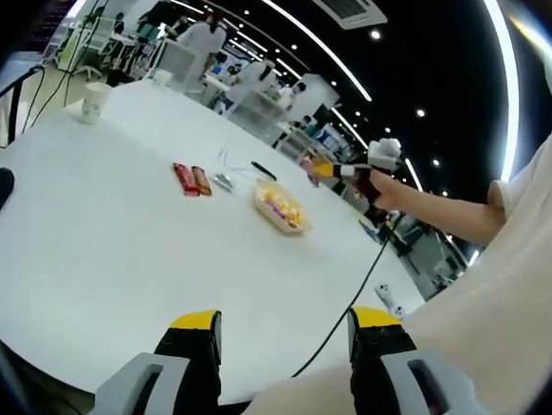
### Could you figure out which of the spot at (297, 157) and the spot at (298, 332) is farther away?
spot at (297, 157)

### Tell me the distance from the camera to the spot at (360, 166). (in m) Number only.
0.414

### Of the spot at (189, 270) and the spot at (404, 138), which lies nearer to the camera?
spot at (189, 270)

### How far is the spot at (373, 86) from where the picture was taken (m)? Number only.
3.570

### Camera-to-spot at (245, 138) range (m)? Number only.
0.984

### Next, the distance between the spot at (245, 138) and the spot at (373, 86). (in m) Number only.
4.221

